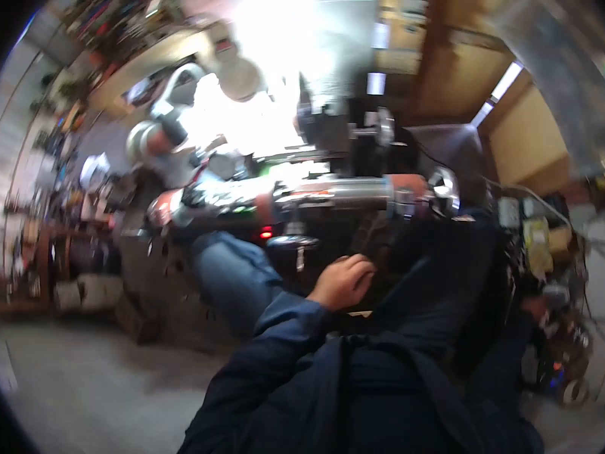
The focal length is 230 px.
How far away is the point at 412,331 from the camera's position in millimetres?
413

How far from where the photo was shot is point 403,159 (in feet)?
2.745

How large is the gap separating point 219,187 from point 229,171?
18.8cm

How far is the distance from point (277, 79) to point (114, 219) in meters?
1.822

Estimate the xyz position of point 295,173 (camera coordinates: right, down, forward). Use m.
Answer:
(-0.020, -0.140, 0.602)

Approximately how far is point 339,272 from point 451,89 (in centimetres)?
103.9

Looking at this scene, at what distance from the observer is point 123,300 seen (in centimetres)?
127.6

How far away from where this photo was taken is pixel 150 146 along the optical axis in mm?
494

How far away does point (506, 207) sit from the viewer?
1.620 ft

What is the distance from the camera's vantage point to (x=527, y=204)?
1.523 ft

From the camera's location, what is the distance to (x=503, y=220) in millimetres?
490

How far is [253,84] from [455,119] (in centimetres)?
116.2

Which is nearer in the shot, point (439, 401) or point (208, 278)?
point (439, 401)

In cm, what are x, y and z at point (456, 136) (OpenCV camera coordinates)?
(79.6, -48.3, 96.1)

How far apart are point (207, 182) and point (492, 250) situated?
0.769 meters

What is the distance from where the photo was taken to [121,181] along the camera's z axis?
0.562 m

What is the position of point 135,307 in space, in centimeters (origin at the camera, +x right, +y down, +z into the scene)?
(-118.1, 54.4, 124.2)

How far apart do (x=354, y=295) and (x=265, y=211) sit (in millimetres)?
231

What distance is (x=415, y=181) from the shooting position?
1.128 ft
